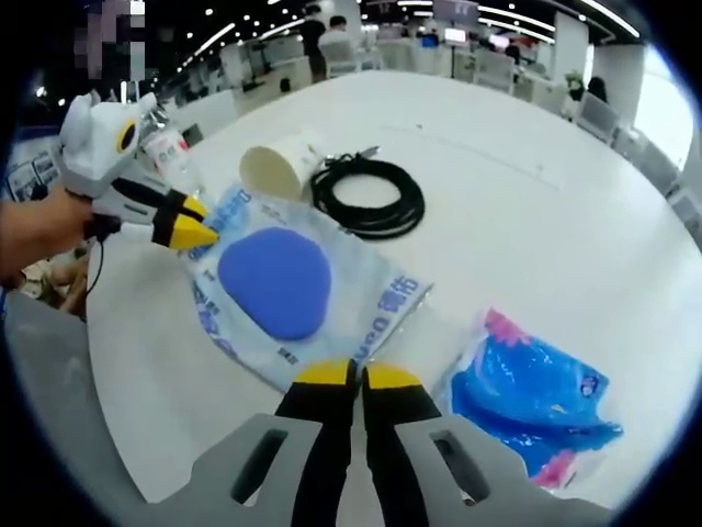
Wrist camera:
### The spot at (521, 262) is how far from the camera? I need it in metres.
about 0.158 metres

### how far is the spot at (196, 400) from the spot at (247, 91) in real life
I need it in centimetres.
about 563.7 centimetres

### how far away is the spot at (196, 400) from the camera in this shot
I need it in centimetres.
about 11.8 centimetres

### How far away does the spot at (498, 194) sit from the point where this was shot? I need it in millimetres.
about 209 millimetres

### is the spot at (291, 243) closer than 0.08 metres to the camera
no

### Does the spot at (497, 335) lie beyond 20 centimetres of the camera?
no

